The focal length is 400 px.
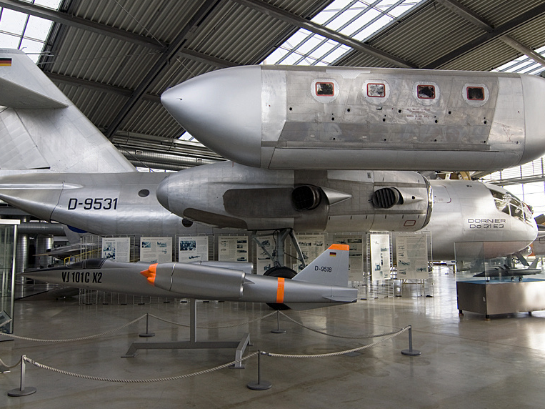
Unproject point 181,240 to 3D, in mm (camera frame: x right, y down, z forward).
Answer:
(-2856, 1140, 12759)

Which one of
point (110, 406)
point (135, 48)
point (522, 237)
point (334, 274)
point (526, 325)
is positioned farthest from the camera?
point (135, 48)

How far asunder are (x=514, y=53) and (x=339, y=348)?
17244mm

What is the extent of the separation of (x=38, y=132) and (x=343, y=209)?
8917mm

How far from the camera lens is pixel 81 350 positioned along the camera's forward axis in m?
7.46

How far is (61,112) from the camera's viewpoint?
11.7 meters

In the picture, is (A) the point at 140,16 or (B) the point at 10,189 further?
(A) the point at 140,16

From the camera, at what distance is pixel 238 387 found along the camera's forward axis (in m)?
5.38

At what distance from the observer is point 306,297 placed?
7038 millimetres

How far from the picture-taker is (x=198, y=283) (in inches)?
264

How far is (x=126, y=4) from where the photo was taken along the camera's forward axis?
1381cm

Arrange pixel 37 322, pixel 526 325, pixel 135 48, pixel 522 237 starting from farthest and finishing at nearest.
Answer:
pixel 135 48, pixel 522 237, pixel 37 322, pixel 526 325

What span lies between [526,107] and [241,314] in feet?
27.4

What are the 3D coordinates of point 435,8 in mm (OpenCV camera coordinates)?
(6044, -7238, 14666)

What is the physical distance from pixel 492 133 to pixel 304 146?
366 cm

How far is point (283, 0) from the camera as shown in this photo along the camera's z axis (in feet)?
46.2

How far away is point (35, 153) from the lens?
1163 centimetres

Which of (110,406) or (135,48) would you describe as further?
(135,48)

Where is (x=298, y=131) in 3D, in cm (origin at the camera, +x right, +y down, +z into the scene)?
(48, -135, 739)

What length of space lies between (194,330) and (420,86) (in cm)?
615

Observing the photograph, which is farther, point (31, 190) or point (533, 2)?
point (533, 2)

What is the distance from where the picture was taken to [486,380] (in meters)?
5.39

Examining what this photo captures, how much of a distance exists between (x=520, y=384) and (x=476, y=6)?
14.1 m
